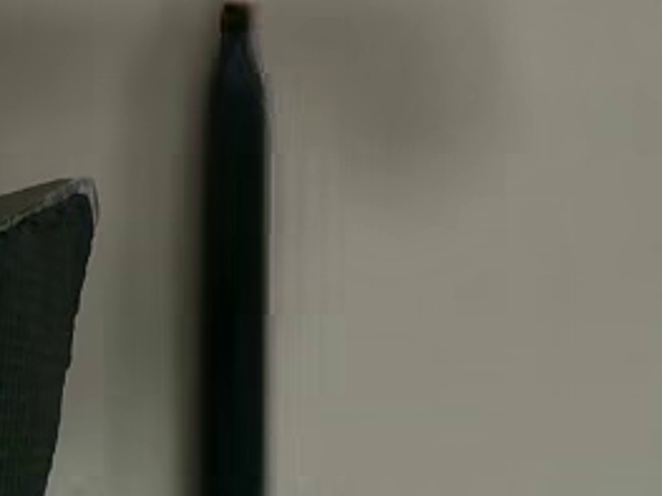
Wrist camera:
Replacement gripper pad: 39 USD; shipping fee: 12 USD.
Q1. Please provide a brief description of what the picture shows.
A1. A long, dark, slender object with a tapered tip extends up from the bottom of the picture, with part of a dark gripper finger visible at the left edge.

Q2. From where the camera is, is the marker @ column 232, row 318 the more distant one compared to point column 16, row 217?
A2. yes

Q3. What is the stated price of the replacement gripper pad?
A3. The replacement gripper pad is priced at 39 USD.

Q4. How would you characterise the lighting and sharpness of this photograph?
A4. Dim and rather blurry

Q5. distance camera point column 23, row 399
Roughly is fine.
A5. About 85 mm from the camera.

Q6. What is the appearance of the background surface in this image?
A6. The background is a plain, greyish-beige surface.

